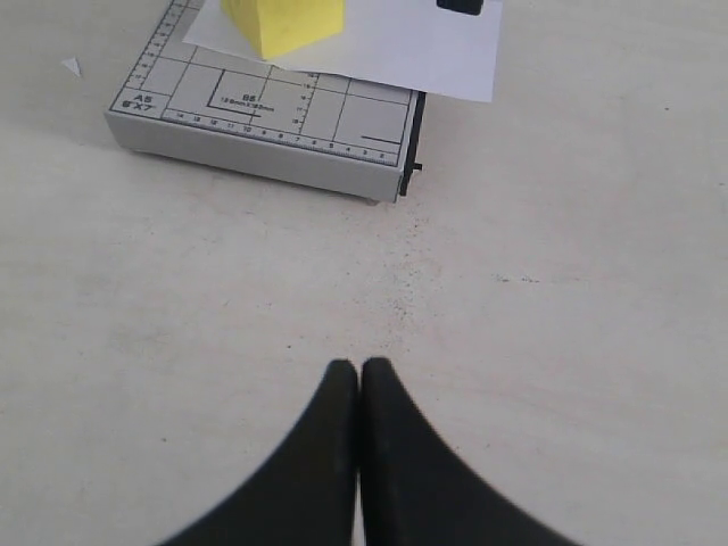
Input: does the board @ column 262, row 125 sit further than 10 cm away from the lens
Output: yes
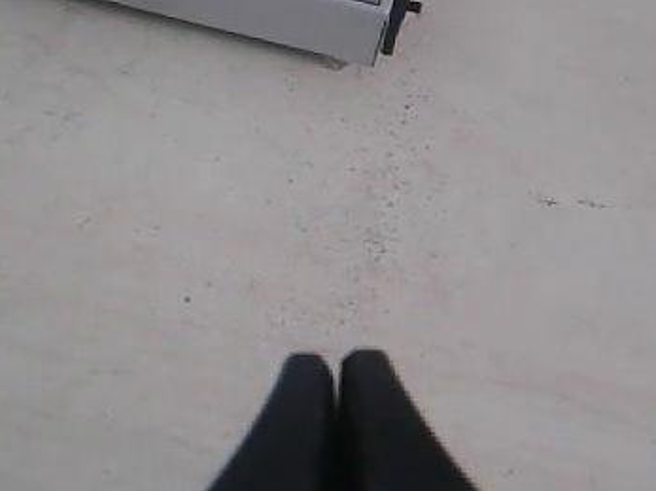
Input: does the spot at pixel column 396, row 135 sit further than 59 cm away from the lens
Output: no
